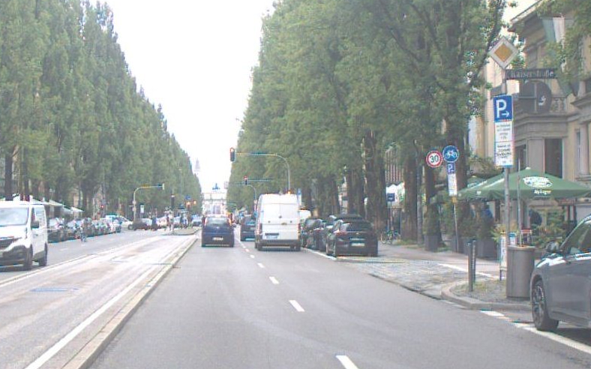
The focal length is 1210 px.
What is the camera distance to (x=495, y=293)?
2245 centimetres

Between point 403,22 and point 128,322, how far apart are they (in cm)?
3450

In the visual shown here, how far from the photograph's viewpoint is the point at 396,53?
57903 millimetres

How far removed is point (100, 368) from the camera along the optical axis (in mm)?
12106

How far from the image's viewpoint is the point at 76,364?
38.3 feet

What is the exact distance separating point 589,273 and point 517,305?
5645 millimetres

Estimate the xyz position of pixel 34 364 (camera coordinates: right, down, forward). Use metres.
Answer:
(-2.50, 1.65, 11.45)

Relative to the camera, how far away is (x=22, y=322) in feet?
52.5

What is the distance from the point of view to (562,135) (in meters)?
57.1

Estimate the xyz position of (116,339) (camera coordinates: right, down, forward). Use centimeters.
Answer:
(-223, 184, 1495)

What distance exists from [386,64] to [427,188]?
5759mm

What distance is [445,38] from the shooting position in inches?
1872

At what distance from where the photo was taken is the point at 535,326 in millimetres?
17291

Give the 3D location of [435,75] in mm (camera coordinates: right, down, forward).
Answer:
(5738, -4274, 50494)

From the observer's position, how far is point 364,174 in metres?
74.3
